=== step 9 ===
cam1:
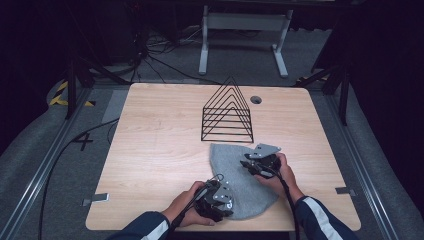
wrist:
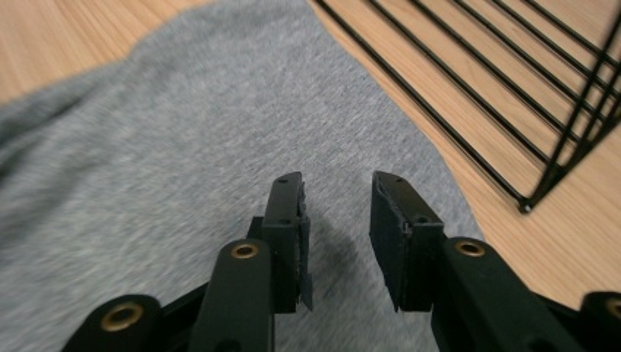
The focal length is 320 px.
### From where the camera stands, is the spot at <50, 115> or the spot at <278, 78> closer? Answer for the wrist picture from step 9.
the spot at <50, 115>

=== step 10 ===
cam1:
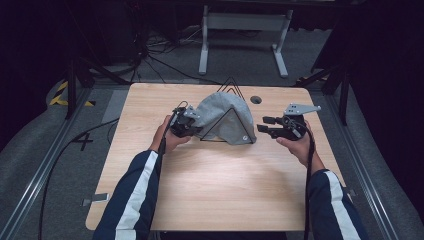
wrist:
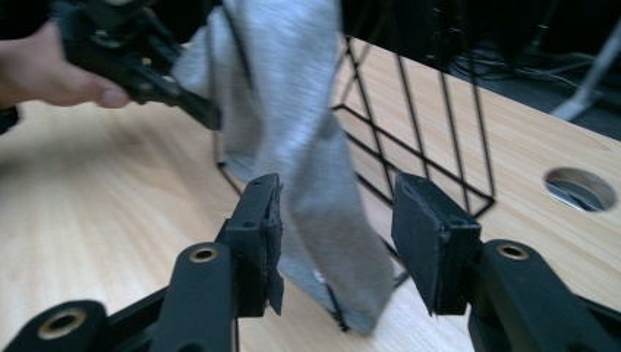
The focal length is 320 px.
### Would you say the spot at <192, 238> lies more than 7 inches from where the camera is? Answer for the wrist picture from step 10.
yes

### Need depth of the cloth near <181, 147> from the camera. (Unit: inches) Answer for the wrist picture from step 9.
about 5.3 inches

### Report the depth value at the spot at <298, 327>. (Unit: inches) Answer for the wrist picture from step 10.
about 8.0 inches

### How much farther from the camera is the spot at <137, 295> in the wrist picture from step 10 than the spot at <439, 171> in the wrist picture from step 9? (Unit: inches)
3.1 inches

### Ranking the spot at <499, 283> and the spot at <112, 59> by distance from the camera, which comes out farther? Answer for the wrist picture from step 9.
the spot at <112, 59>

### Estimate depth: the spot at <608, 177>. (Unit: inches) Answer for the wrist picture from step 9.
about 6.5 inches

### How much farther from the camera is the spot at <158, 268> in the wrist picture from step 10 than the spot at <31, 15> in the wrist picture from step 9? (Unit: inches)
3.4 inches

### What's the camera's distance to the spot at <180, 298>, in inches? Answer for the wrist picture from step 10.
about 2.2 inches

